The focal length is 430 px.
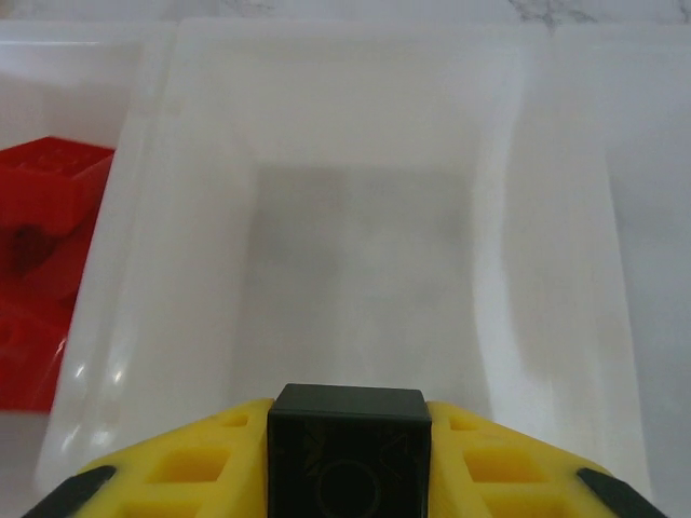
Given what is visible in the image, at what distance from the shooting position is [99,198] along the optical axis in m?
0.162

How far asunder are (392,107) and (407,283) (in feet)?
0.244

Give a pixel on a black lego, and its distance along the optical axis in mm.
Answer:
(350, 426), 73 mm

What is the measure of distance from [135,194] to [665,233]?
0.216m

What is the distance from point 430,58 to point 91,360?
0.436ft

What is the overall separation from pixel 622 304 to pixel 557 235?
2.3 centimetres

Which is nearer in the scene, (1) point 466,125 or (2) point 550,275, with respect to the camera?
(2) point 550,275

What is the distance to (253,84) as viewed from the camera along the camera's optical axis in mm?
148

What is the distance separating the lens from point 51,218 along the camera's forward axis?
0.150 metres

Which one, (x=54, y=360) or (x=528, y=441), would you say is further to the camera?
(x=54, y=360)

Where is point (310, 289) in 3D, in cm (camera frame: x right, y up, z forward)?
(-1.6, -1.2, 19.0)

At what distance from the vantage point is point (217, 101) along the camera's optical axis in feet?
0.475

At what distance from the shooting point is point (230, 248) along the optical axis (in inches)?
6.80

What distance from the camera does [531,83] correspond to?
12.8cm

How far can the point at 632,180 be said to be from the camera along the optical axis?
197mm

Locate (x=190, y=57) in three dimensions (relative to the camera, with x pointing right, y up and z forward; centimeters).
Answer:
(-4.9, 6.5, 13.4)

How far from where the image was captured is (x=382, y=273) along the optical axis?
19.0 cm
